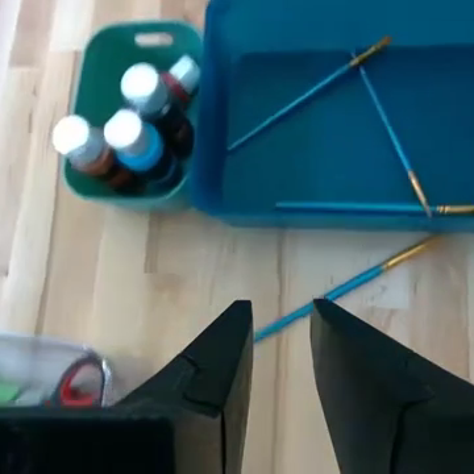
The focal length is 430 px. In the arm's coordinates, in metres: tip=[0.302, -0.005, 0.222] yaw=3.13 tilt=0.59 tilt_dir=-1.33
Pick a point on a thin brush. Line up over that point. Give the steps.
Thin brush: pixel (385, 41)
Spot straight below the gripper: (305, 329)
Offset right in the picture ≈ 0.076 m
Offset up in the picture ≈ 0.245 m
Picture right, in the arm's axes = (cos(yaw), sin(yaw)) = (cos(3.13), sin(3.13)) = (-1.000, 0.012)
Picture up, in the arm's axes = (-sin(yaw), cos(yaw)) = (-0.012, -1.000)
Move = offset right * picture right + offset up * picture up = 0.076 * (-1.000, 0.012) + 0.245 * (-0.012, -1.000) = (-0.079, -0.244) m
Goal = tip + move = (0.302, -0.005) + (-0.079, -0.244) = (0.223, -0.249) m
Length of the move = sqrt((-0.079)^2 + (-0.244)^2) = 0.256 m
Lined up already (within 0.02 m)? 0.256 >= 0.02, so no
